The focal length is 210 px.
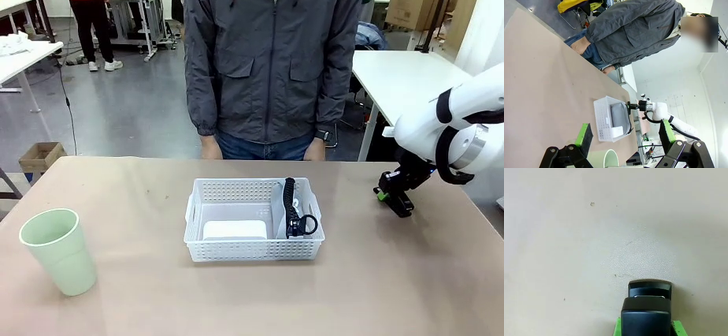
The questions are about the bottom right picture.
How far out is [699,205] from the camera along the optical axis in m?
0.14

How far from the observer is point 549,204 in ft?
0.64

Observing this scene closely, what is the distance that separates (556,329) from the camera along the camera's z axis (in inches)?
7.65

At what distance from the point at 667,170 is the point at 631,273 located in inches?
3.42

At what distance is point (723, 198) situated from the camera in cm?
13.9

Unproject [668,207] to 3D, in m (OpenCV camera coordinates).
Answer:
(0.040, -0.035, 0.154)

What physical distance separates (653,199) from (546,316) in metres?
0.15

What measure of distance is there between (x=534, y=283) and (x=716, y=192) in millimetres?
188

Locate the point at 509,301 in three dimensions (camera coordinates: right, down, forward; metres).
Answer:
(-0.127, 0.055, 0.219)

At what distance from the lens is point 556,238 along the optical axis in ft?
0.63

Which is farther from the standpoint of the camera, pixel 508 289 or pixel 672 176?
pixel 508 289

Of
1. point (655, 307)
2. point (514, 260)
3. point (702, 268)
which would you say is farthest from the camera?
point (514, 260)

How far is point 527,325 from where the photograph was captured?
0.21 meters

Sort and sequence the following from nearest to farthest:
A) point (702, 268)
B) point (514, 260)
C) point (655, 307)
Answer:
point (655, 307)
point (702, 268)
point (514, 260)

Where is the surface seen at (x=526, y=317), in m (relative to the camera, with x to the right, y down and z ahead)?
(-0.100, 0.070, 0.209)

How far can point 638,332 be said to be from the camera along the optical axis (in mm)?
100

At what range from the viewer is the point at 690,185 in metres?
0.15

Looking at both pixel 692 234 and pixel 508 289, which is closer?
pixel 692 234

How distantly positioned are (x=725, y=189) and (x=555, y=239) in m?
0.15

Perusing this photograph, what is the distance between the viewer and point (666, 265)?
155mm

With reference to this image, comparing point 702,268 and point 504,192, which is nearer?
point 702,268

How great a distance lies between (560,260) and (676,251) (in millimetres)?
104
